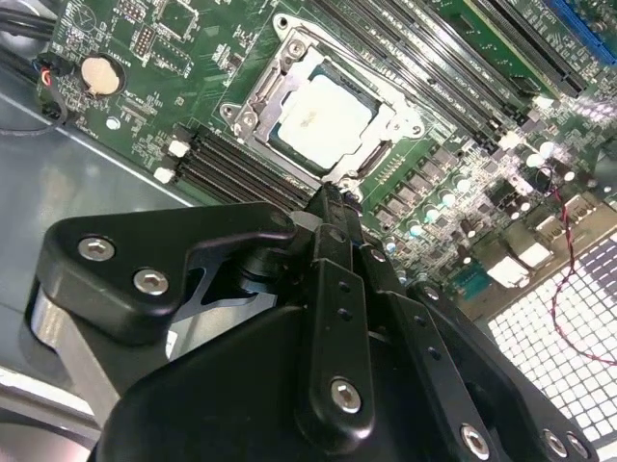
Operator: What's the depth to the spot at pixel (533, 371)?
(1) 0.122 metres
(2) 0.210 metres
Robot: 2
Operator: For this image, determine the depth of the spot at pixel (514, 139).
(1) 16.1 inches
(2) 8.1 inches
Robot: 2
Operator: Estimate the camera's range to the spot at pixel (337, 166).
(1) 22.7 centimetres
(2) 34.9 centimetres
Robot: 1
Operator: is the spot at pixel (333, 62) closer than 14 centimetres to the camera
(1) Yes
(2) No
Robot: 2
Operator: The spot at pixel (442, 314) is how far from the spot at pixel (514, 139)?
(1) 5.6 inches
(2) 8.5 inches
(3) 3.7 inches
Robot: 1
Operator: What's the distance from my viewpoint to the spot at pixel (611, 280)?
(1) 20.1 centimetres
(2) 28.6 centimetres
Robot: 1
